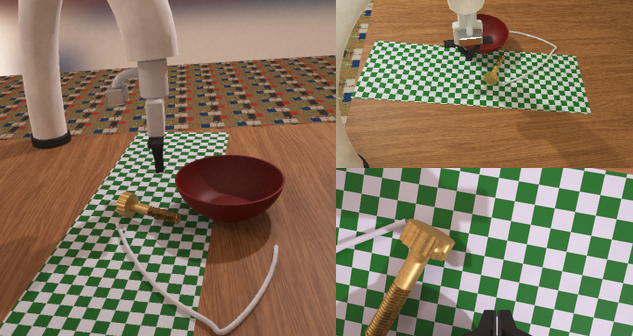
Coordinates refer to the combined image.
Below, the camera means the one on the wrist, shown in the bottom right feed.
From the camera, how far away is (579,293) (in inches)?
6.19

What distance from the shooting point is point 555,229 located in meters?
0.155

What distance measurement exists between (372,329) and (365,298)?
40 millimetres

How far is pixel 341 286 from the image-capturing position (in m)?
0.185

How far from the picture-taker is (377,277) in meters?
0.180

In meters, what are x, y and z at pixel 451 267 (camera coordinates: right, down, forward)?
(-0.029, 0.014, 0.170)

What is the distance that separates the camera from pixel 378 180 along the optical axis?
171mm

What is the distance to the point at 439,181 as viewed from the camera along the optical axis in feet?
0.539

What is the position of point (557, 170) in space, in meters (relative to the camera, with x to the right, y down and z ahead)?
(0.061, -0.068, 0.150)

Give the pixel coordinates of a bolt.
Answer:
(409,272)

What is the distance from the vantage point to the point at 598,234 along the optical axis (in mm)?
151

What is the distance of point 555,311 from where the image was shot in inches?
6.35
